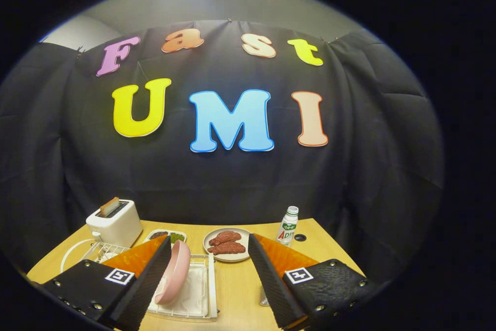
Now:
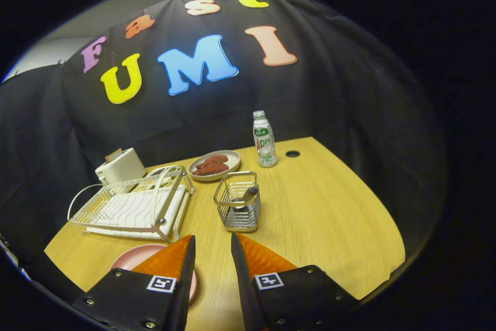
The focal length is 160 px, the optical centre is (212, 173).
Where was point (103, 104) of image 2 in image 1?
[106, 128]
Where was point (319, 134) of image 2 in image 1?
[317, 214]
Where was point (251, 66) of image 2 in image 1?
[284, 138]
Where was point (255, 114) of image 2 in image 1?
[290, 209]
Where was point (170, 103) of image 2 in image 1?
[188, 160]
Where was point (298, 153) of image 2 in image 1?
[305, 237]
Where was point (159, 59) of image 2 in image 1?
[192, 98]
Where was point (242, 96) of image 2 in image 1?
[267, 174]
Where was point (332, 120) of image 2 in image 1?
[333, 201]
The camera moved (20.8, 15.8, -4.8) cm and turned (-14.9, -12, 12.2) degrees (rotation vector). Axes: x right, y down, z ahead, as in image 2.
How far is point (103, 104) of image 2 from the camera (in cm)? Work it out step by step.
Same point in image 1: (106, 128)
Lens distortion: too large to triangulate
Depth ≈ 71.2 cm
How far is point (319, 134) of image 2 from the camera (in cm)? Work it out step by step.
Same point in image 1: (317, 214)
Lens distortion: too large to triangulate
Depth ≈ 63.0 cm
